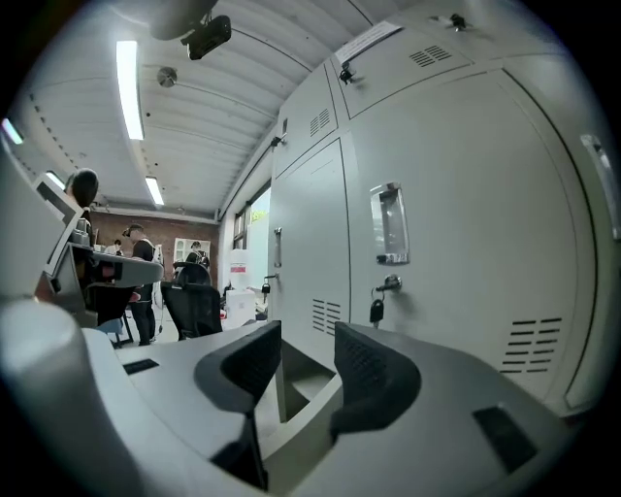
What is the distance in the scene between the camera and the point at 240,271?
153.0 centimetres

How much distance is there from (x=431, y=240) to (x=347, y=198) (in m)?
0.14

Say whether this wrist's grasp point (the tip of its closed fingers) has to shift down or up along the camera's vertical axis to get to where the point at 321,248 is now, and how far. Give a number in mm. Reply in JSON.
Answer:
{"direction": "up", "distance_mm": 60}

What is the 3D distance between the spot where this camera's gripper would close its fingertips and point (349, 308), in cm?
13.2

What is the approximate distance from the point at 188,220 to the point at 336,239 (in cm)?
481.7

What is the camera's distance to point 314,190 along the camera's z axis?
29.1cm

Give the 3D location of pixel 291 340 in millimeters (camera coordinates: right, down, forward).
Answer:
(-37, 211, 321)

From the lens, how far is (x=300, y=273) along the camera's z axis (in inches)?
12.27

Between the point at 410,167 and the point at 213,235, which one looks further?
the point at 213,235

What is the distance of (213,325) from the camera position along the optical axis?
770 mm

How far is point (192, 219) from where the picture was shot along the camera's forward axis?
11.598 ft

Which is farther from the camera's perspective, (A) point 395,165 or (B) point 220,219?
(B) point 220,219

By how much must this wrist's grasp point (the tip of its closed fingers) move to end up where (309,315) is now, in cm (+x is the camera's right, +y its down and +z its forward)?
(1.1, 7.5, 17.4)

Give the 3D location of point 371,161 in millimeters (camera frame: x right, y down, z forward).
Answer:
(99, -141, 194)

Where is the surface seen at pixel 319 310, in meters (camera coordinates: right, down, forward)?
(0.023, 0.107, 0.260)

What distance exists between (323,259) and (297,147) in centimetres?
32.8

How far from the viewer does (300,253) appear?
31.6 cm

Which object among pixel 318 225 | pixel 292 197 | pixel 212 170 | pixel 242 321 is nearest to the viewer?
pixel 318 225

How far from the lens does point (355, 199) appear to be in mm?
216

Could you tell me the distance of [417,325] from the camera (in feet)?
0.45

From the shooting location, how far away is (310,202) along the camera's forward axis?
298 millimetres

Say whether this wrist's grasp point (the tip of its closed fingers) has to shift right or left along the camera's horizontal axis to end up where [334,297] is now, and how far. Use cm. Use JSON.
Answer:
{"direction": "right", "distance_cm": 5.2}

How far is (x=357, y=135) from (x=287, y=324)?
42.8cm

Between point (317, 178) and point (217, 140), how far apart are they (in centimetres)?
234.1

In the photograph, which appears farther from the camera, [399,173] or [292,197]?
[292,197]

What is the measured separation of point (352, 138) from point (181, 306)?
1150mm

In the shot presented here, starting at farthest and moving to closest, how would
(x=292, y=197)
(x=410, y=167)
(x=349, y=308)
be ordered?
(x=292, y=197)
(x=349, y=308)
(x=410, y=167)
